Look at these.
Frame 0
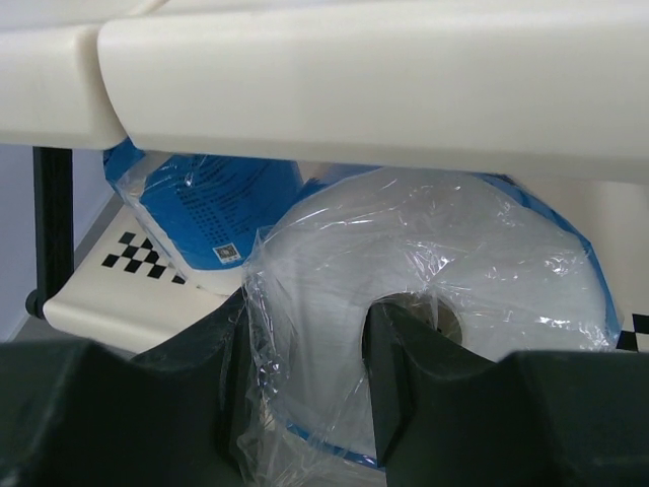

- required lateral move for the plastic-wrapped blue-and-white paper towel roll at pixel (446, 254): right
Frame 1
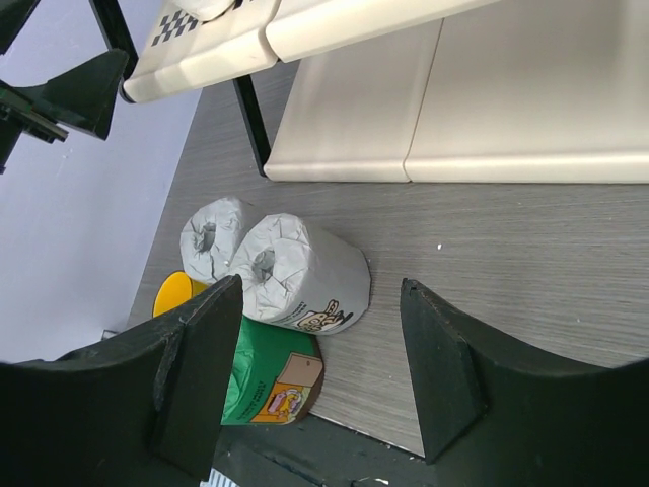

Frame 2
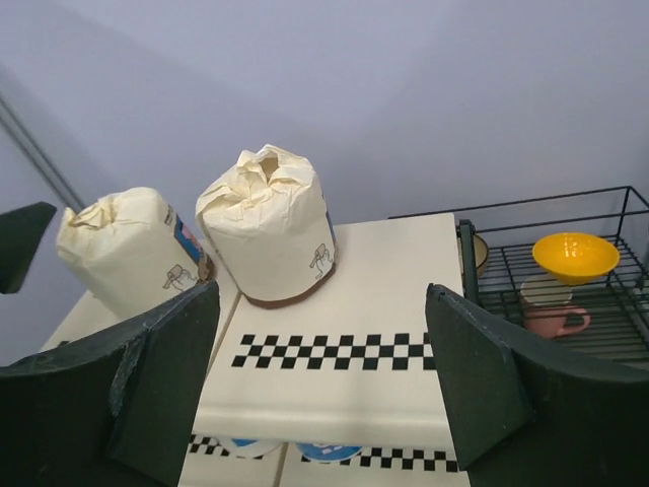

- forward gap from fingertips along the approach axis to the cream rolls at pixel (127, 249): 14 cm
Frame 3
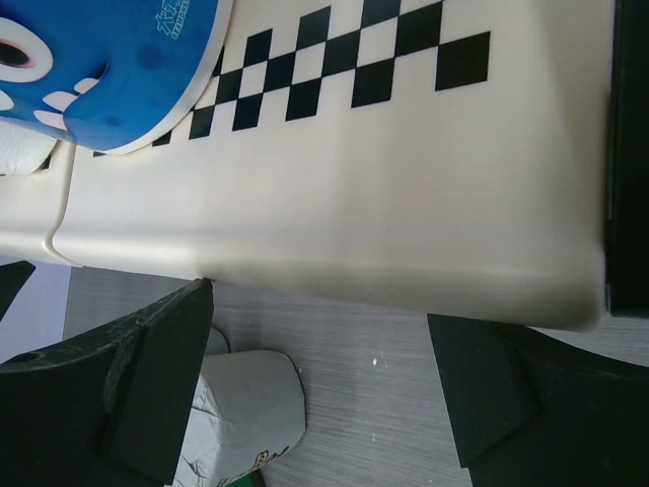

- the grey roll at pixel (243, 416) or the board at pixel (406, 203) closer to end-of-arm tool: the board
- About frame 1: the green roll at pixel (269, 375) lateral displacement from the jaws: left: 5 cm
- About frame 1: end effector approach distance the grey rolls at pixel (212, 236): 21 cm
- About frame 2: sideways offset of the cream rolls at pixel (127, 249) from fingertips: left: 18 cm
